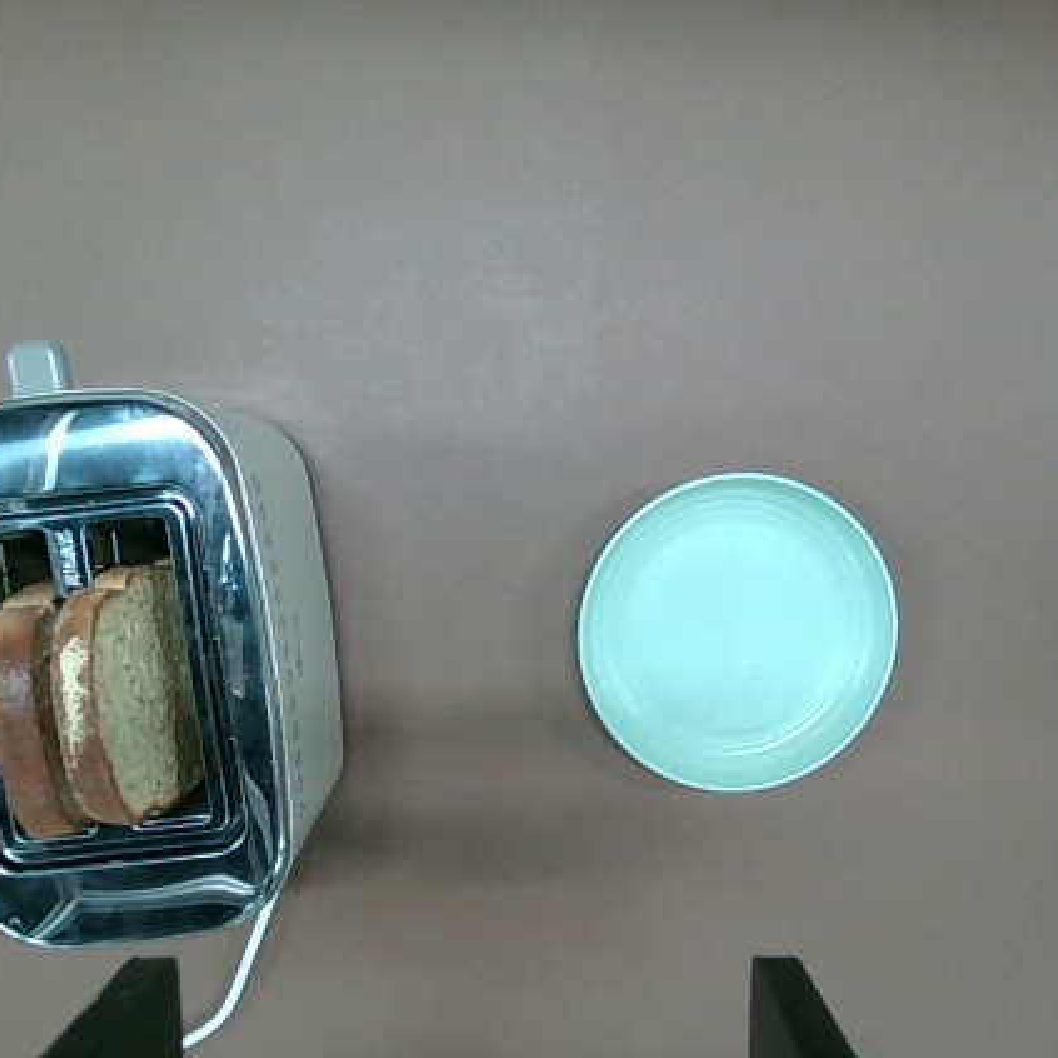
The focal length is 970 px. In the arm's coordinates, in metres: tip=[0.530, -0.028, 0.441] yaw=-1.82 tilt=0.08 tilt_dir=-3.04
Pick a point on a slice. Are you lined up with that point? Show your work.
Slice: pixel (118, 664)
Spot straight below the gripper: (494, 596)
Error right in the image ≈ -0.151 m
Error up in the image ≈ 0.007 m (measured in the arm's xy plane; from this camera angle, the point appears below the landing spot)
Image right, in the arm's axes = (cos(yaw), sin(yaw)) = (cos(-1.82), sin(-1.82)) = (-0.247, -0.969)
Image up, in the arm's axes = (-sin(yaw), cos(yaw)) = (0.969, -0.247)
Move = error right × image right + error up × image up = -0.151 × (-0.247, -0.969) + 0.007 × (0.969, -0.247) = (0.044, 0.145) m
Goal = tip + move = (0.530, -0.028) + (0.044, 0.145) = (0.574, 0.117) m
Length of the move = √(0.044² + 0.145²) = 0.152 m
Lined up (within 0.02 m)? 0.152 ≥ 0.02, so no
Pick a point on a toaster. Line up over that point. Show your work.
Toaster: pixel (58, 481)
Spot straight below the gripper: (494, 596)
Error right in the image ≈ -0.181 m
Error up in the image ≈ 0.082 m
Image right, in the arm's axes = (cos(yaw), sin(yaw)) = (cos(-1.82), sin(-1.82)) = (-0.247, -0.969)
Image up, in the arm's axes = (-sin(yaw), cos(yaw)) = (0.969, -0.247)
Move = error right × image right + error up × image up = -0.181 × (-0.247, -0.969) + 0.082 × (0.969, -0.247) = (0.124, 0.155) m
Goal = tip + move = (0.530, -0.028) + (0.124, 0.155) = (0.654, 0.127) m
Length of the move = √(0.124² + 0.155²) = 0.198 m
Lined up before the move (within 0.02 m)? 0.198 ≥ 0.02, so no
